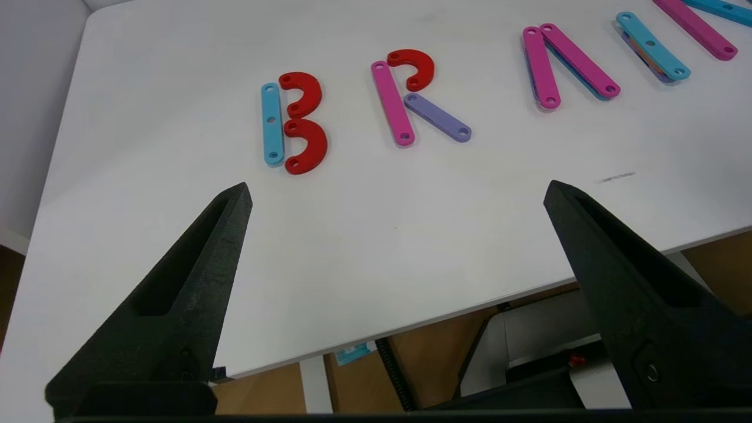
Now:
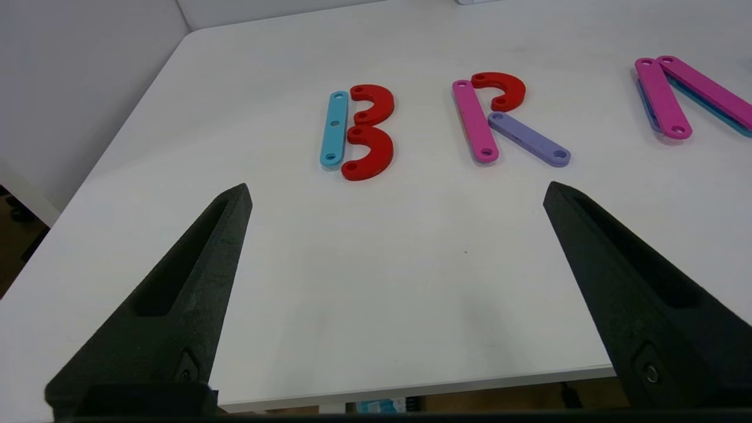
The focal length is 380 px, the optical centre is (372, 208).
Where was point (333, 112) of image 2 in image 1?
[268, 107]
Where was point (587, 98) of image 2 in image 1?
[484, 71]
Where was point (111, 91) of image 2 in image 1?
[33, 104]
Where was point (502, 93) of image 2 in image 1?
[414, 71]
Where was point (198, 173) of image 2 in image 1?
[153, 183]
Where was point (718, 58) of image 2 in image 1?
[586, 22]
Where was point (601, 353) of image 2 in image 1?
[491, 291]
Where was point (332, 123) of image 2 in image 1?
[268, 120]
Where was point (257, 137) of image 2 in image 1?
[200, 139]
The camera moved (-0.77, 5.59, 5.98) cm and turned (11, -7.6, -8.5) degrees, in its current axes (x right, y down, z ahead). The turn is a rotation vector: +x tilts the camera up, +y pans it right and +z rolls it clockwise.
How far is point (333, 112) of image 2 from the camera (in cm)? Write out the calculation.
Same point in image 1: (268, 107)
Lens distortion: small
Corrected for the turn = (268, 107) rotated by (-11, 7.6, 8.5) degrees = (333, 174)
Parallax in y = 174 - 112 = 62 px
Pixels from centre = 174 - 208 = -34 px
Depth = (focal length * move down - pixels from centre * move ahead) / parallax = (380 * 5.59 - (-34) * 5.98) / 62 = (2124.2 - (-203.32)) / 62 = 2327.52 / 62 = 37.5 cm
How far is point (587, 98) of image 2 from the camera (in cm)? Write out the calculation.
Same point in image 1: (484, 71)
Lens distortion: small
Corrected for the turn = (484, 71) rotated by (-11, 7.6, 8.5) degrees = (549, 166)
Parallax in y = 166 - 98 = 68 px
Pixels from centre = 166 - 208 = -42 px
Depth = (focal length * move down - pixels from centre * move ahead) / parallax = (380 * 5.59 - (-42) * 5.98) / 68 = (2124.2 - (-251.16)) / 68 = 2375.36 / 68 = 34.9 cm
